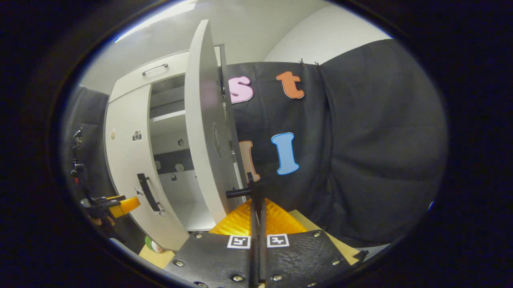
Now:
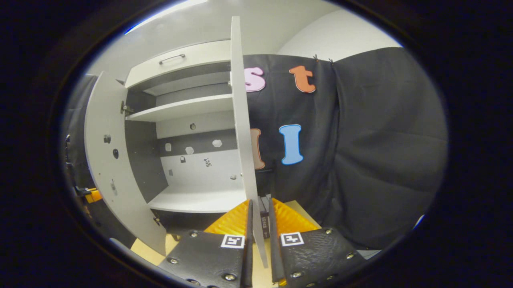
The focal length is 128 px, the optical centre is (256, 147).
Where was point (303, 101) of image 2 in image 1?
[293, 108]
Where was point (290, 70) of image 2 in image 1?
[277, 76]
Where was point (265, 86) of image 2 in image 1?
[253, 95]
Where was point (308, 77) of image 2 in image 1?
[296, 83]
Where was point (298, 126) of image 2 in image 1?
[290, 134]
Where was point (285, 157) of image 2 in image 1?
[280, 167]
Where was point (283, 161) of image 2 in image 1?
[279, 171]
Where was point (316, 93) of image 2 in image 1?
[305, 98]
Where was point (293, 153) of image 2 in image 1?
[288, 162]
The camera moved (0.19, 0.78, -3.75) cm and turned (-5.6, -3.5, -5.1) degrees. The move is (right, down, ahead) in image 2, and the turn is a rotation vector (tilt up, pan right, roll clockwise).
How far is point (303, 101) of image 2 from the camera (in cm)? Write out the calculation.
Same point in image 1: (293, 108)
Lens distortion: too large to triangulate
Depth ≈ 85.2 cm
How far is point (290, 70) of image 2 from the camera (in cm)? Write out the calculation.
Same point in image 1: (277, 76)
Lens distortion: too large to triangulate
Depth ≈ 79.3 cm
